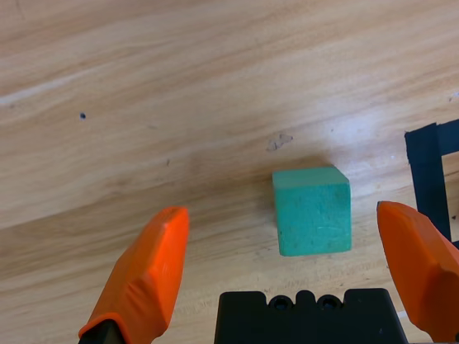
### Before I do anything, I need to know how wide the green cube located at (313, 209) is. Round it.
4cm

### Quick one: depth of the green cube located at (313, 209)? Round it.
17cm

